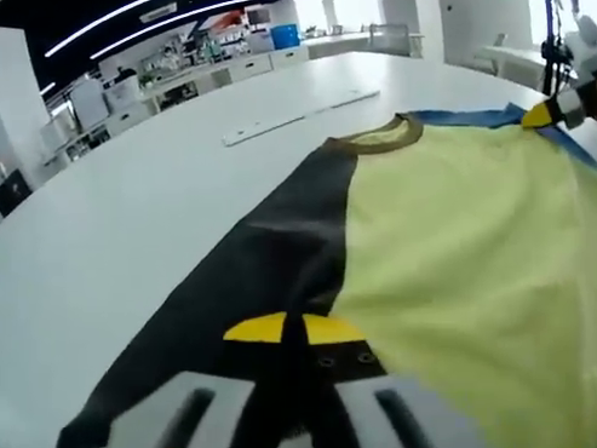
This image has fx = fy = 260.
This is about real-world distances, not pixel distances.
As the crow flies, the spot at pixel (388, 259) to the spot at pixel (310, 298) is 5.2 cm.
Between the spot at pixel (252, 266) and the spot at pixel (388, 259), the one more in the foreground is the spot at pixel (388, 259).
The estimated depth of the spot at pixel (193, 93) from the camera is 406.0 cm.
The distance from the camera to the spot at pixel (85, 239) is 25.3 cm.
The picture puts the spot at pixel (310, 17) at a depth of 499.9 cm.
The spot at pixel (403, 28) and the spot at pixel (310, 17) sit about 451.5 cm from each other.
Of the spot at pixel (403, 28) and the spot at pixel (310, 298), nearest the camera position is the spot at pixel (310, 298).
